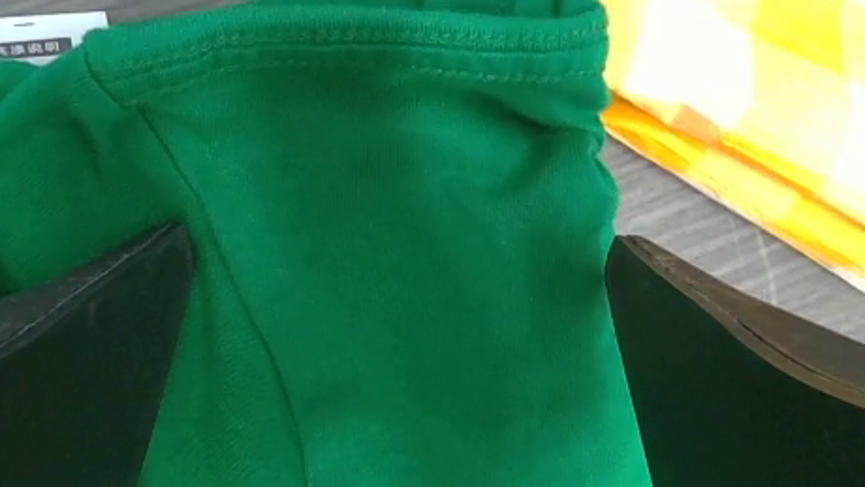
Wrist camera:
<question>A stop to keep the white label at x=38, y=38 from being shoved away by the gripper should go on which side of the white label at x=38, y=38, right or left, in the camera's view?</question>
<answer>left</answer>
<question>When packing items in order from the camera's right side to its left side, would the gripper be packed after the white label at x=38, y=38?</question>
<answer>no</answer>
